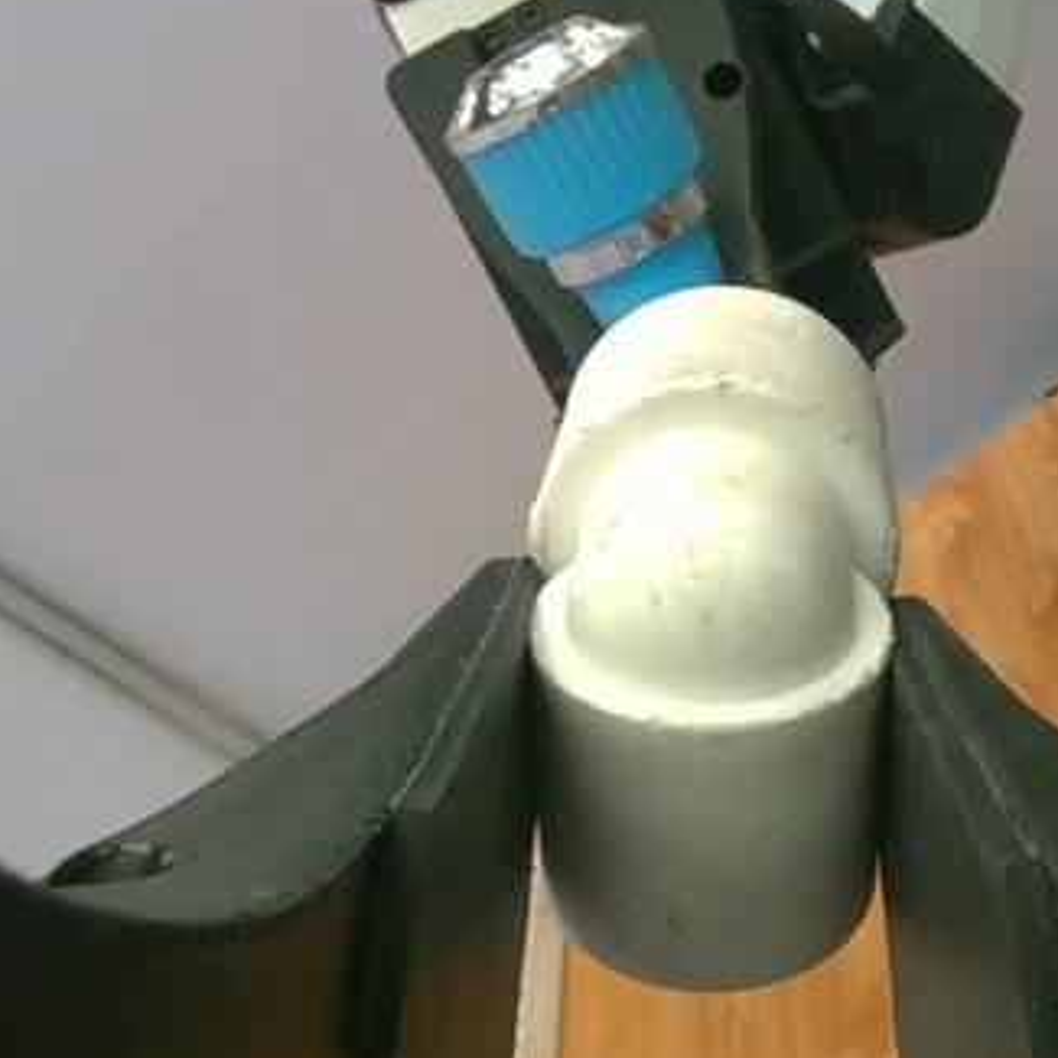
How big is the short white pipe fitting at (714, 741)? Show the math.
True size ≈ 7.2 cm
Opposite edges: (714, 288), (714, 988)
Size in the image = 988 - 288 = 700 px
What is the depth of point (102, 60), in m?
0.800
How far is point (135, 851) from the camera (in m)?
0.076
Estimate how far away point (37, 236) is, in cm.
85.6
